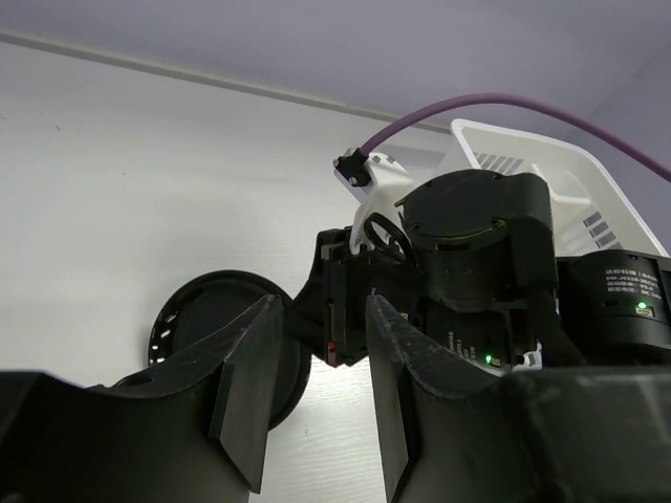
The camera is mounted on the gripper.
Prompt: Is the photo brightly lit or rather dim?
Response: The photo is rather dim, with soft grey lighting.

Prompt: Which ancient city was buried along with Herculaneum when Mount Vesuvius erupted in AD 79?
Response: Pompeii was buried in that eruption.

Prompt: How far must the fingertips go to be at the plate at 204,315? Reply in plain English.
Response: Measured from the fingertips, the plate at 204,315 is 30 cm away.

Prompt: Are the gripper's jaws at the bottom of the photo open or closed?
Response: The jaws are open, with a gap between them.

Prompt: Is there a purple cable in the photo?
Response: Yes, a purple cable curves across the upper right.

